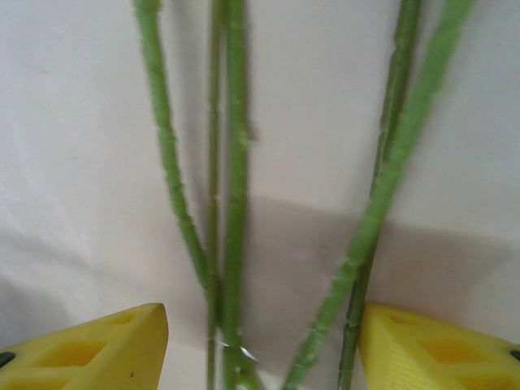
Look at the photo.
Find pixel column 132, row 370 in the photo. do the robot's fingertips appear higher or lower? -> Higher
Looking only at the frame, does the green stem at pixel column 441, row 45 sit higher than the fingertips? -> Yes
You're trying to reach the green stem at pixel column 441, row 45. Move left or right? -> Right
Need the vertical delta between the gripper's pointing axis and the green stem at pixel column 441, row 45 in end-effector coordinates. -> 7.3 centimetres up
